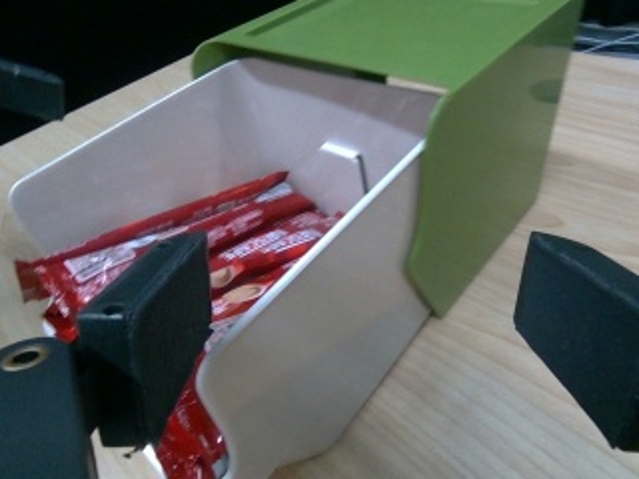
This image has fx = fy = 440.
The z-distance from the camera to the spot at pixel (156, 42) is 1.10 m.
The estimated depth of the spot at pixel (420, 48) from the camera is 0.18 m.
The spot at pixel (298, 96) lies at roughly 0.22 m from the camera.
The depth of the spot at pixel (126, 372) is 0.07 m.
